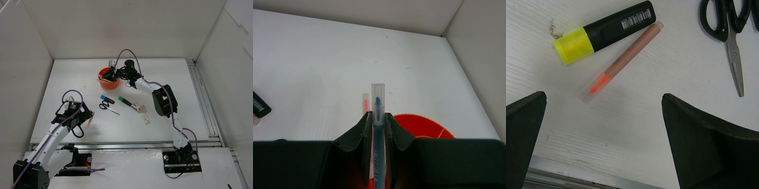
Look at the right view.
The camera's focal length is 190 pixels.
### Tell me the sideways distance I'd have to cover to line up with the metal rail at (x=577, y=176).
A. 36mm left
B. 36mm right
A. 36mm left

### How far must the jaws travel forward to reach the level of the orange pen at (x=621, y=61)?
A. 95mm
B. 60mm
B. 60mm

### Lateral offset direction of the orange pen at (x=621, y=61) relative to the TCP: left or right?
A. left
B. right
B. right

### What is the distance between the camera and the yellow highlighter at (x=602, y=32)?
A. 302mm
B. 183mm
B. 183mm

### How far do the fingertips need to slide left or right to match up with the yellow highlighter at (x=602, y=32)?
2mm left

